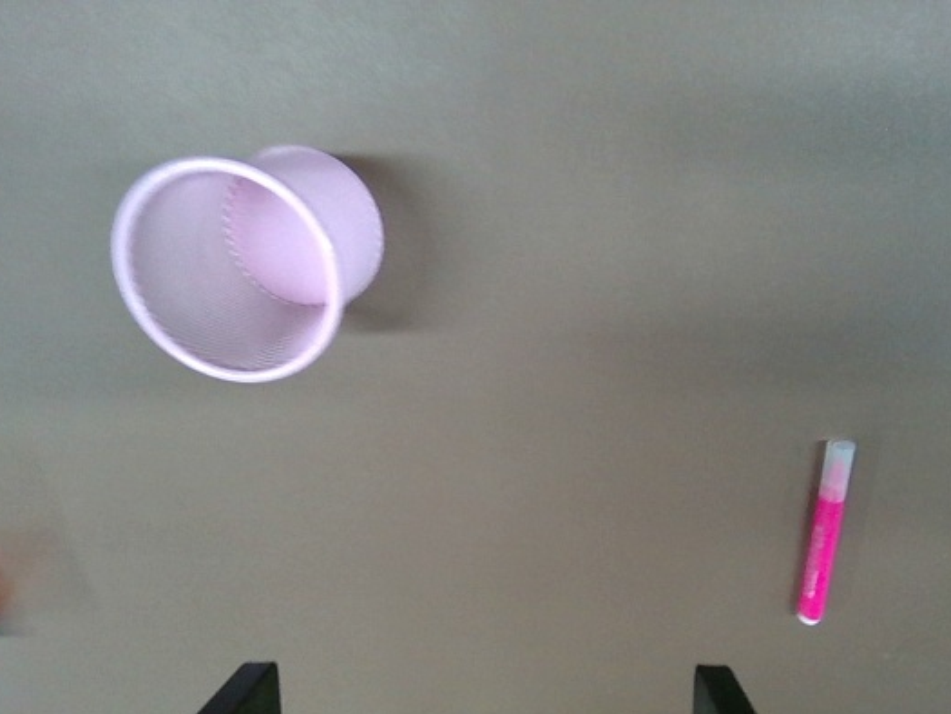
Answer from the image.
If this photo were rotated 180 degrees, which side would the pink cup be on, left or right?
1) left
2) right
2)
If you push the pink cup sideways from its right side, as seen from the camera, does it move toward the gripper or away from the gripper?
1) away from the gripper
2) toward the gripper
1)
